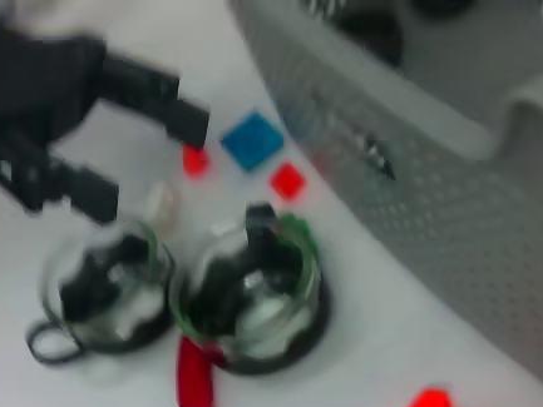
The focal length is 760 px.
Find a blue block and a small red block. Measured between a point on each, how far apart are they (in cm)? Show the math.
Blue block: at (255, 140), depth ≈ 47.7 cm
Small red block: at (287, 182), depth ≈ 44.9 cm
Gap in the image plane ≈ 3.5 cm
Depth gap = 47.7 - 44.9 = 2.8 cm
Distance = √(gap in the image plane² + depth gap²) = √(3.5² + 2.8²) = 4.5 cm
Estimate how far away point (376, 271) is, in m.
0.399
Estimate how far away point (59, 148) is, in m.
0.578
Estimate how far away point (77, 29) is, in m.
0.653
